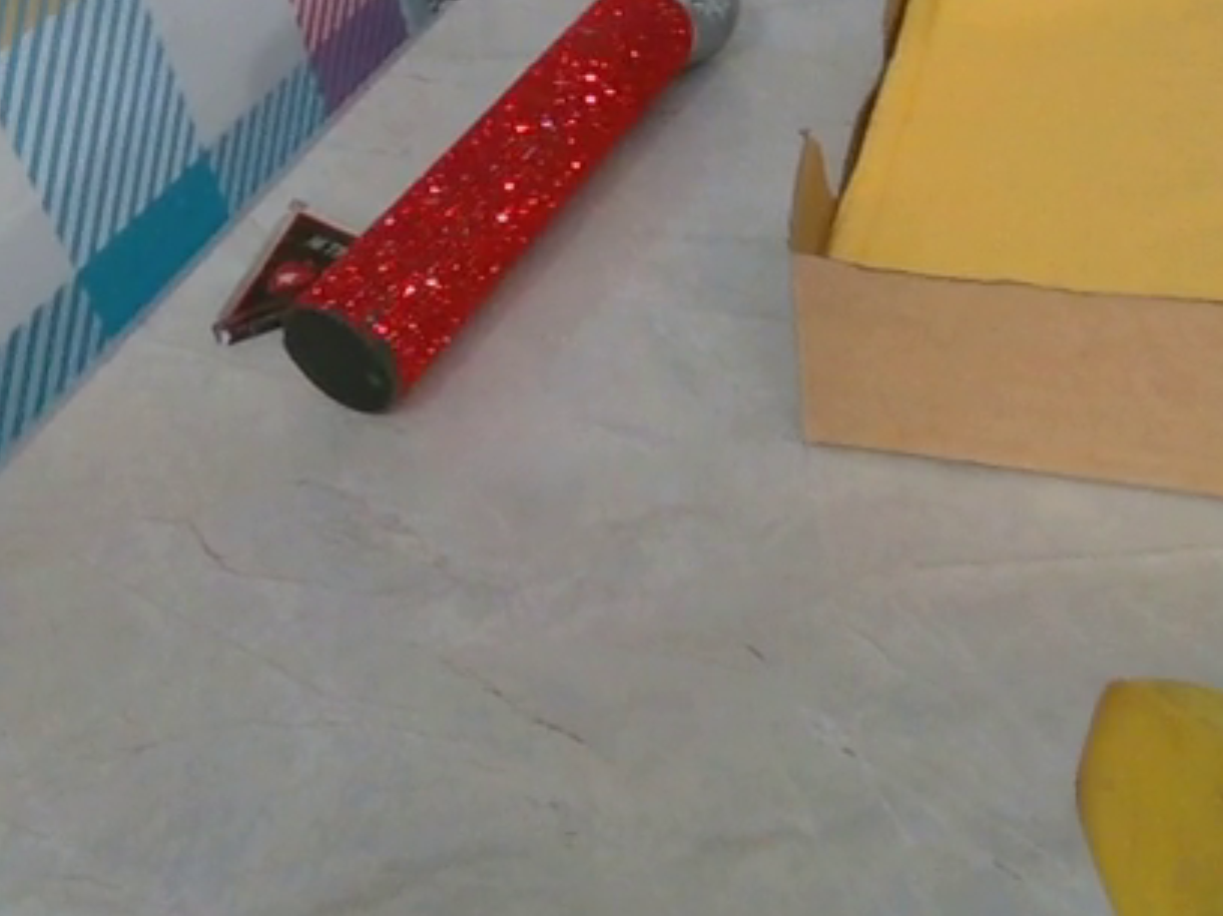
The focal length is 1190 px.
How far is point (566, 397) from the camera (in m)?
0.32
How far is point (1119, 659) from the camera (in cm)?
22.4
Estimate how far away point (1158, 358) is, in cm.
22.6
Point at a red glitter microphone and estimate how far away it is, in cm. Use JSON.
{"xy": [395, 301], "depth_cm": 31.4}
